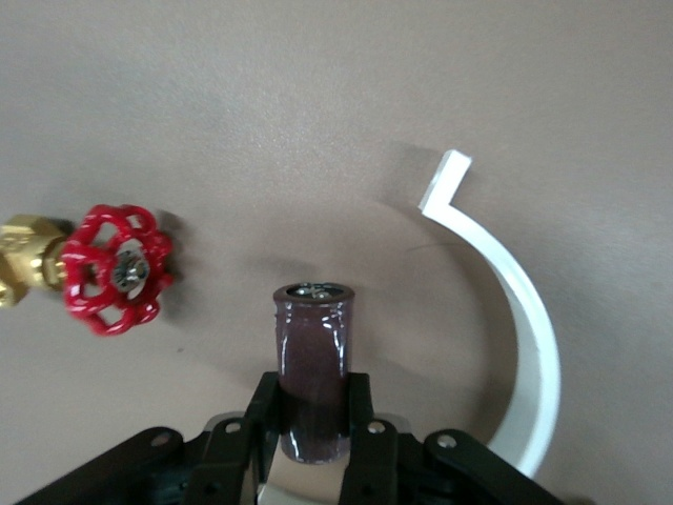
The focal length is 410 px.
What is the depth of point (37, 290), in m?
0.19
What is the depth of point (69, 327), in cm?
19.3
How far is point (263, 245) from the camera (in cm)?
17.9
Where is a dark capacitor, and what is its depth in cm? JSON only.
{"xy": [312, 367], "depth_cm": 14.0}
